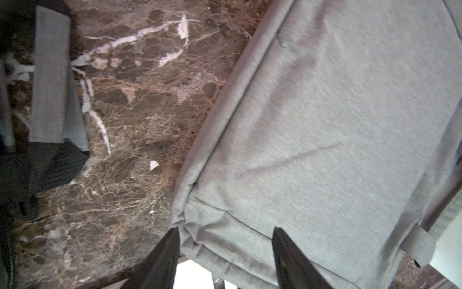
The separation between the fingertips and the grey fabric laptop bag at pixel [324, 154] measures 12 centimetres.
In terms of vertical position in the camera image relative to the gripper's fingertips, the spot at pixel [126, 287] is further down.
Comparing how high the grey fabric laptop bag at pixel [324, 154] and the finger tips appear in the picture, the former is higher.
